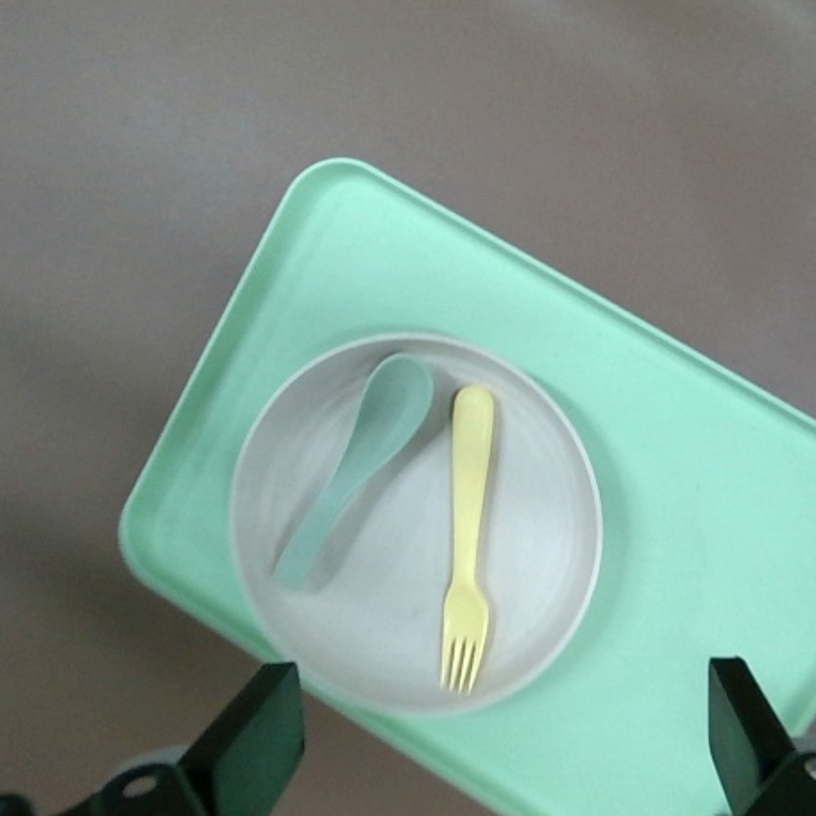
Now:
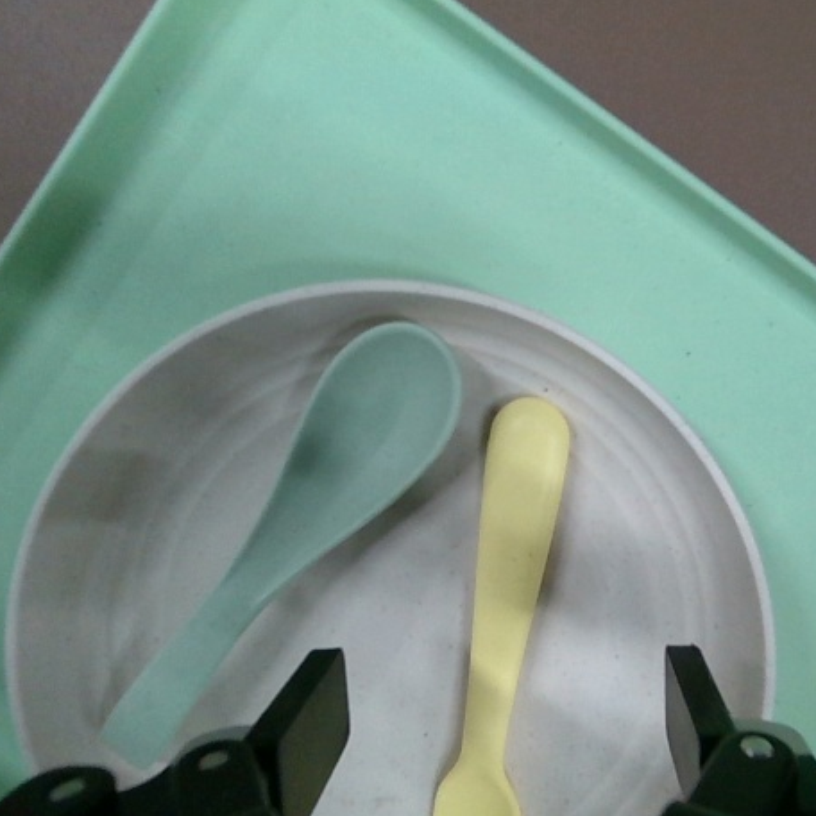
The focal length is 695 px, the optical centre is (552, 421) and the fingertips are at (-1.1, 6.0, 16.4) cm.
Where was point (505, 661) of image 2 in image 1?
[471, 527]
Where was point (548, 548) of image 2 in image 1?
[487, 465]
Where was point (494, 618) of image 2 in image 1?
[463, 502]
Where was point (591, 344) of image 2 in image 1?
[499, 358]
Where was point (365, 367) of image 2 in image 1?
[386, 379]
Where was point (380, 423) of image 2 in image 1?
[396, 407]
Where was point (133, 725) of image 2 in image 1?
[288, 570]
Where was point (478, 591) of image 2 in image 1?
[454, 489]
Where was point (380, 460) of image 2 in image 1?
[398, 426]
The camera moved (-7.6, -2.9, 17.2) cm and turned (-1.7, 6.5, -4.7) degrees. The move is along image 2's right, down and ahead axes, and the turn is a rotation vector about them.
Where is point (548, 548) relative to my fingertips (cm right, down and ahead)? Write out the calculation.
Match in image 1: (487, 465)
Lens distortion: small
Corrected for the turn = (487, 465) rotated by (1.7, -6.5, 4.7) degrees = (404, 436)
Parallax in x = 404 - 548 = -144 px
Pixels from centre = 404 - 552 = -148 px
Depth = (focal length × move right - pixels from centre × move ahead) / parallax = (695 × (-7.6) - (-148) × 17.2) / (-144) = (-5282 - (-2545.6)) / (-144) = -2736.4 / (-144) = 19.0 cm
Right of the camera = (x - centre x) × depth / focal length = (548 - 552) × 19.0 / 695 = -0.1 cm
Down from the camera = (y - centre y) × depth / focal length = (548 - 421) × 19.0 / 695 = 3.5 cm
From the fingertips = (right, down, depth) - fingertips = (-0.1, 3.5, 19.0) - (-1.1, 6.0, 16.4) = (1.0, -2.5, 2.6) cm
If I closed now, would that point be between the fingertips? no
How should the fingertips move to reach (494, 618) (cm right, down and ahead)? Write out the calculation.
Match in image 1: (463, 502)
Lens distortion: small
Corrected for the turn = (463, 502) rotated by (1.7, -6.5, 4.7) degrees = (376, 472)
Parallax in y = 472 - 618 = -146 px
Pixels from centre = 472 - 421 = 51 px
Depth = (focal length × move down - pixels from centre × move ahead) / parallax = (695 × (-2.9) - 51 × 17.2) / (-146) = (-2015.5 - 877.2) / (-146) = -2892.7 / (-146) = 19.8 cm
Right of the camera = (x - centre x) × depth / focal length = (494 - 552) × 19.8 / 695 = -1.7 cm
Down from the camera = (y - centre y) × depth / focal length = (618 - 421) × 19.8 / 695 = 5.6 cm
From the fingertips = (right, down, depth) - fingertips = (-1.7, 5.6, 19.8) - (-1.1, 6.0, 16.4) = (-0.6, -0.4, 3.4) cm
If I closed now, would that point be between the fingertips? no
